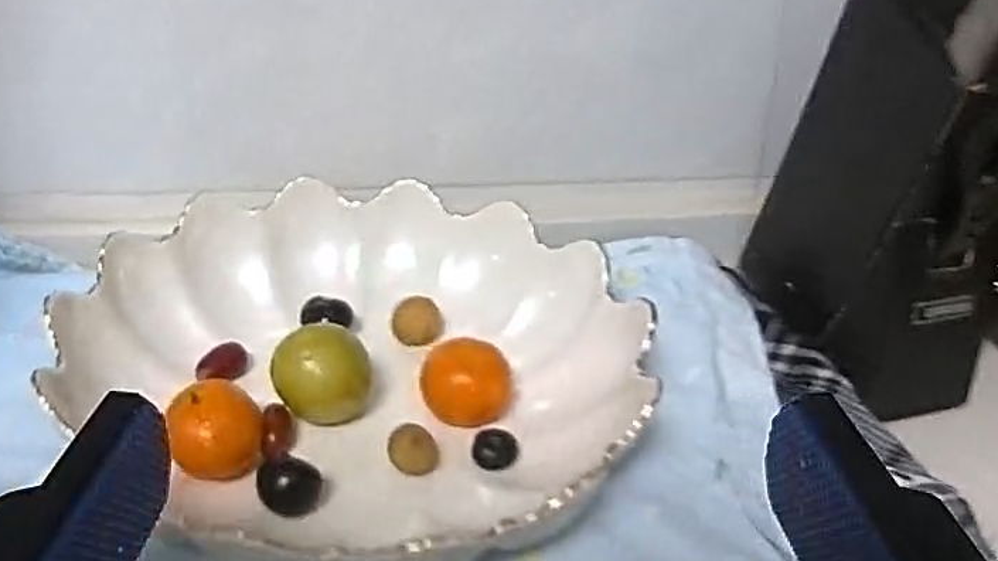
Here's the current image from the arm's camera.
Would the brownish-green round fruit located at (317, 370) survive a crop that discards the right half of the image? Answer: Yes
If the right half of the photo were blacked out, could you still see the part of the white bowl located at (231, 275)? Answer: Yes
